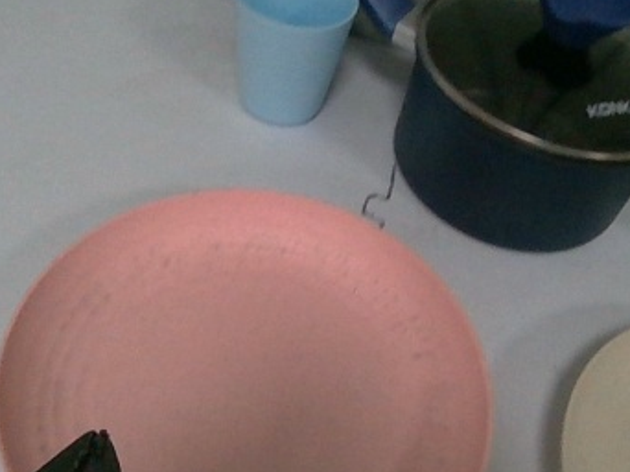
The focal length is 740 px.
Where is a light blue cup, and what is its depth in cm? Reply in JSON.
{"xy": [295, 6], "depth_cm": 47.4}
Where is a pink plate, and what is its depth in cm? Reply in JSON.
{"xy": [280, 369], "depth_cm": 37.1}
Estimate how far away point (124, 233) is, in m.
0.38
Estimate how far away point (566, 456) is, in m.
0.35
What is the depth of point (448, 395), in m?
0.36
